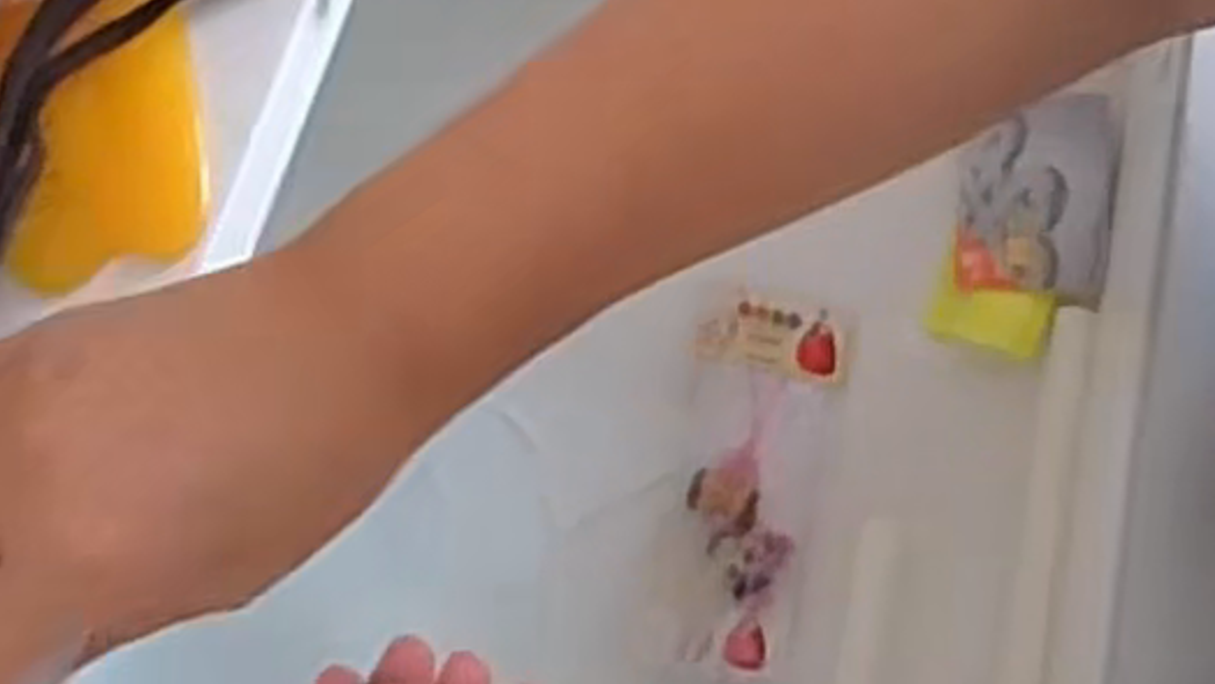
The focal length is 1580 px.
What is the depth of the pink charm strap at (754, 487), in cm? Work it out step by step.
Edges: (787, 298), (699, 671)
Actual size ≈ 13.4 cm
Size in the image = √((787 - 699)² + (671 - 298)²) = 383 px
Depth = focal length · actual size / size in the image = 1580 · 13.4 / 383 = 55.3 cm
